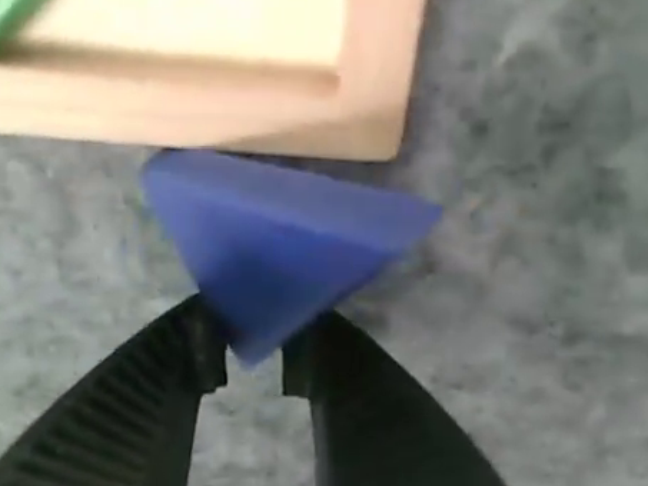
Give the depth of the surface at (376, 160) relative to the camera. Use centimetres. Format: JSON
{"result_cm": 10.2}
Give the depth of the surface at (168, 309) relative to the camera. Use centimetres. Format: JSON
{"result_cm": 12.3}
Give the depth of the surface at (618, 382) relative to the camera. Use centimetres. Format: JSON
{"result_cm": 13.3}
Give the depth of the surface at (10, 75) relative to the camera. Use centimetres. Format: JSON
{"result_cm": 9.4}
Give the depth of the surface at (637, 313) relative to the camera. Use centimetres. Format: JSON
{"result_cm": 12.4}
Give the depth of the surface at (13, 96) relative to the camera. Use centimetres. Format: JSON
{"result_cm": 9.6}
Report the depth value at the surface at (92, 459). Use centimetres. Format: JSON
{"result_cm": 8.5}
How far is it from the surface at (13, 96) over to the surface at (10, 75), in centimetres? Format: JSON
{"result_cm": 0.3}
